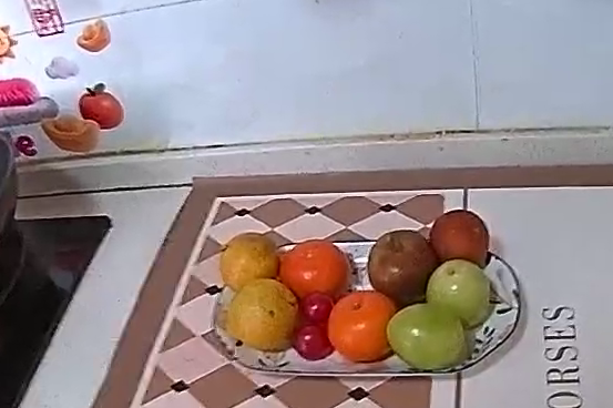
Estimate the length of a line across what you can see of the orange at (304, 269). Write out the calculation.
Physical size ≈ 6.6 cm
Edge pixels: (278, 269), (350, 269)
Apparent size = 350 − 278 = 72 px
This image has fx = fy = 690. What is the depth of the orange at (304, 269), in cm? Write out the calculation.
Depth = focal length × physical size ÷ apparent size = 690 × 6.6 ÷ 72 = 63.2 cm
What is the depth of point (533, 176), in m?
0.761
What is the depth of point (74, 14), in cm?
67.9
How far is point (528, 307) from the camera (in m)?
0.625
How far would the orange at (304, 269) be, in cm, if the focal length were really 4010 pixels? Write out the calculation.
Depth = focal length × physical size ÷ apparent size = 4010 × 6.6 ÷ 72 = 367.6 cm
